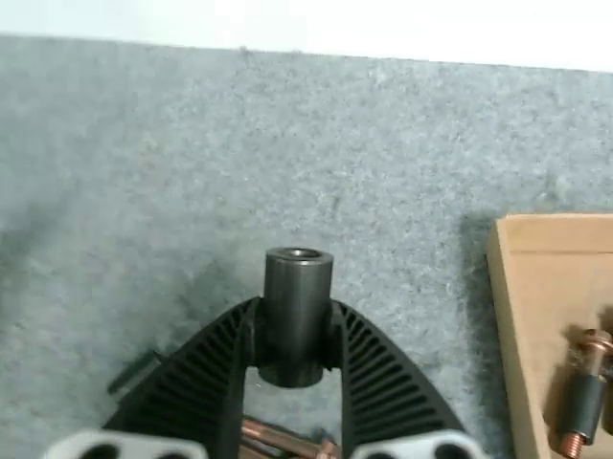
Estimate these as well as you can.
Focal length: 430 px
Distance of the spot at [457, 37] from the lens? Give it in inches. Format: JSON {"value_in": 16}
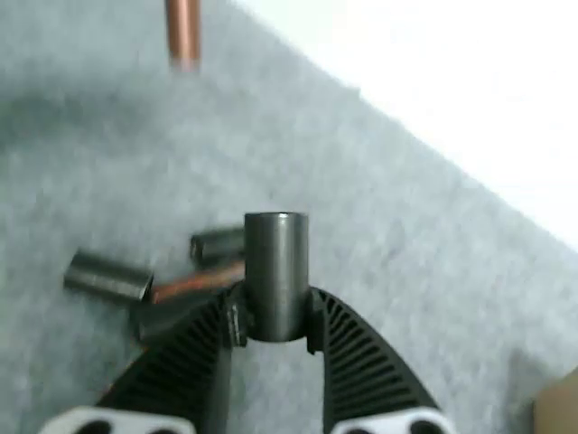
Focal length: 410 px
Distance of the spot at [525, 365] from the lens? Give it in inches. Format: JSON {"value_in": 10}
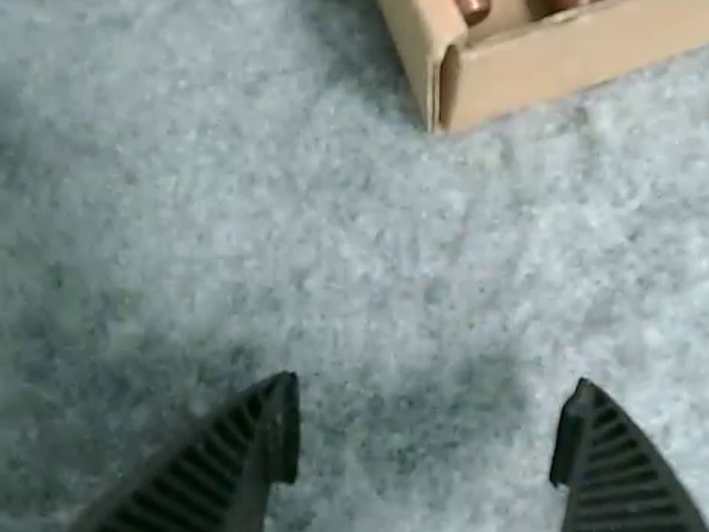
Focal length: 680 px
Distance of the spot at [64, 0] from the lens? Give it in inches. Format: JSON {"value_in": 6}
